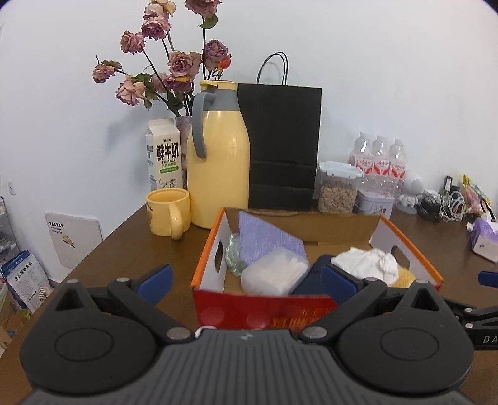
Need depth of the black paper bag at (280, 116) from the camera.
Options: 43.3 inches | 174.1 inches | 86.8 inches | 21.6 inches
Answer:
21.6 inches
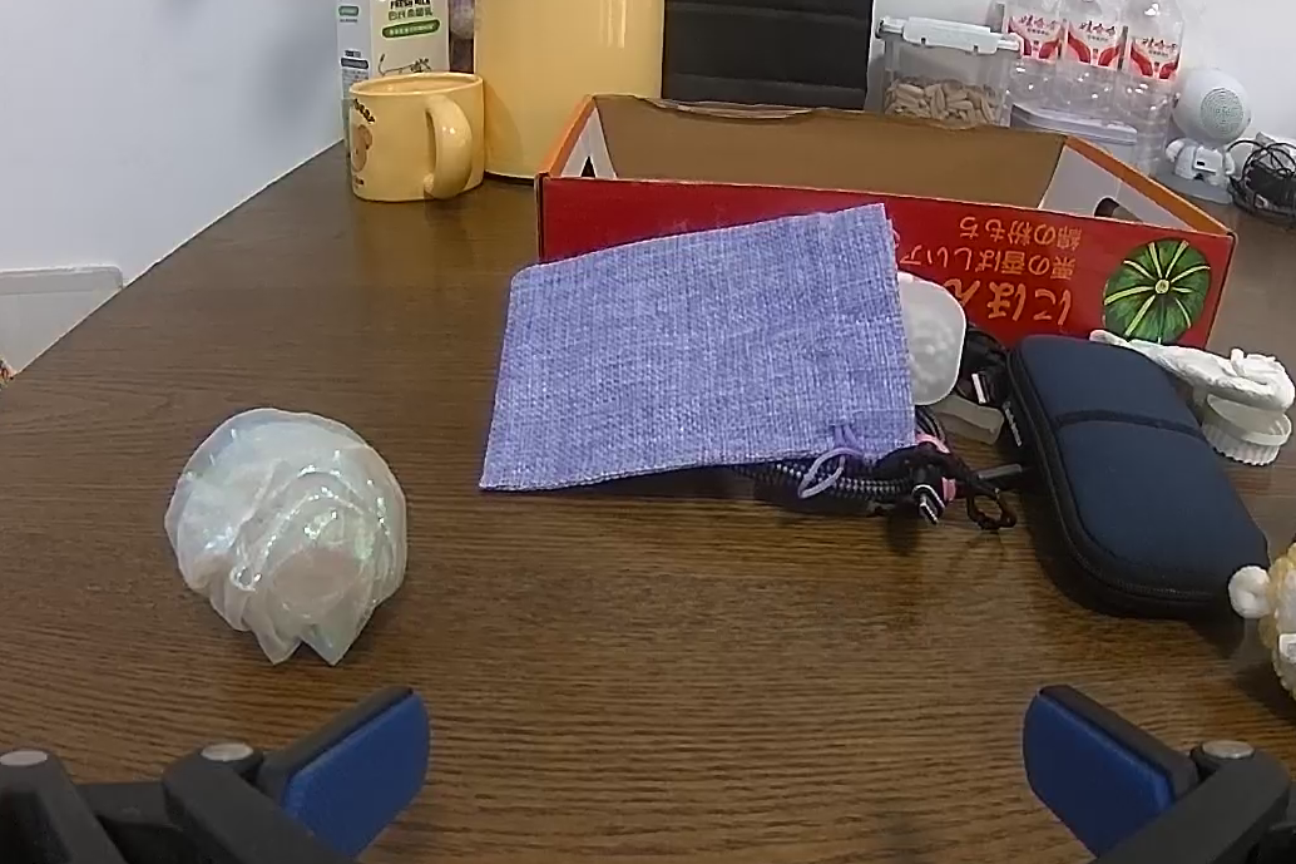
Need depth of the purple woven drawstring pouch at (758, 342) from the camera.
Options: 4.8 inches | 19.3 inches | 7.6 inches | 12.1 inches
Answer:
12.1 inches
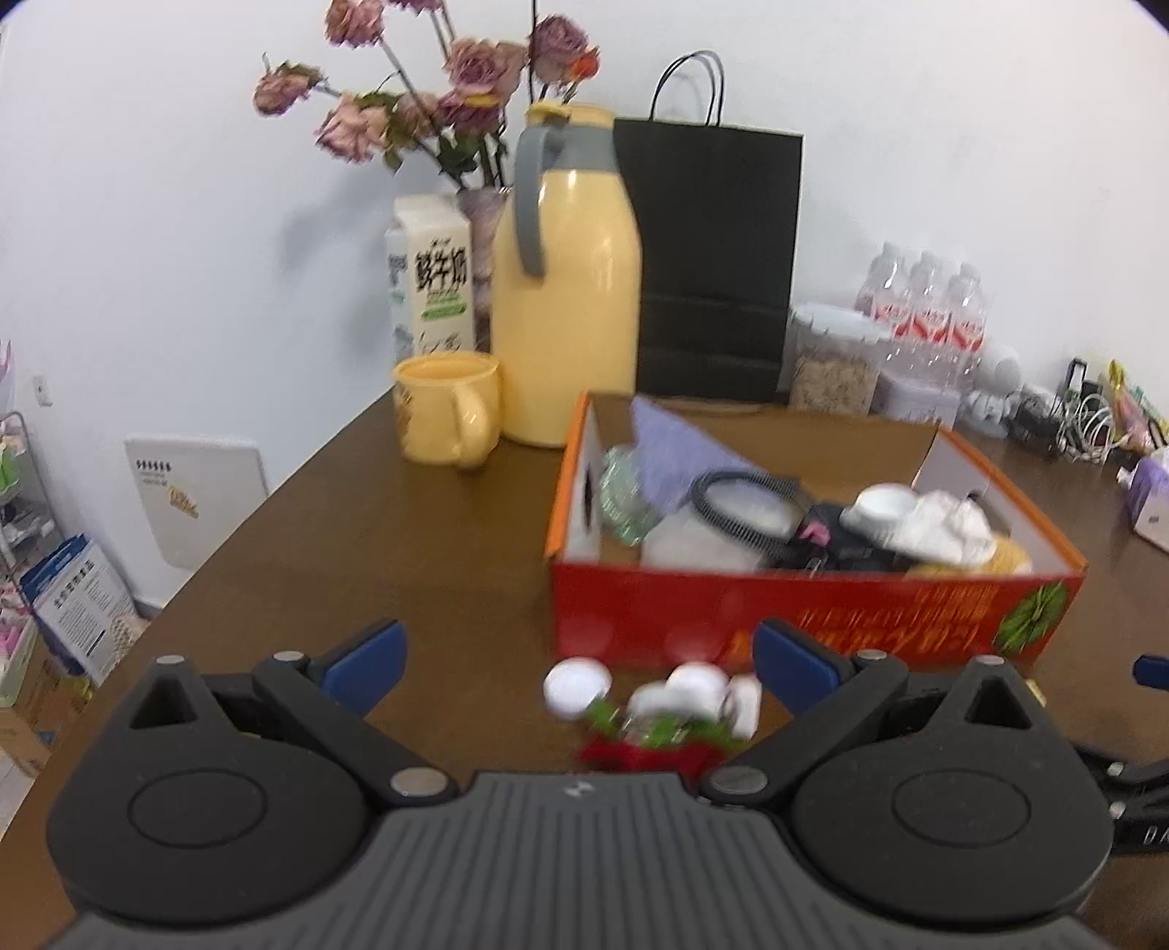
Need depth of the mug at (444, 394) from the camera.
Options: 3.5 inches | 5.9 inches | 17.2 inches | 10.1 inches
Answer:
17.2 inches
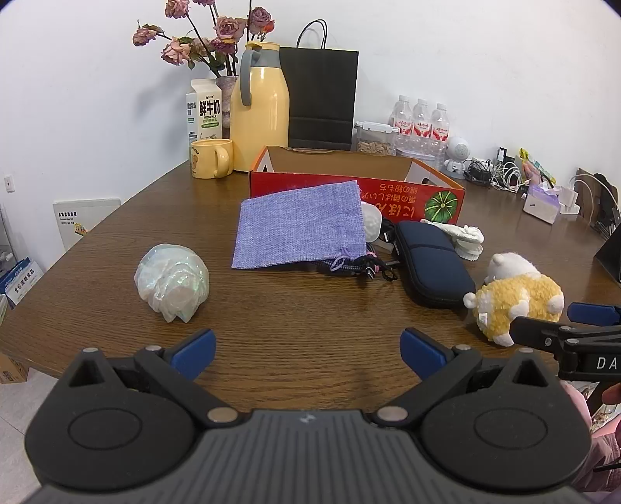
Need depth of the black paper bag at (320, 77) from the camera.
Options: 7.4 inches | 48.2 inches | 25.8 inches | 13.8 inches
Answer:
25.8 inches
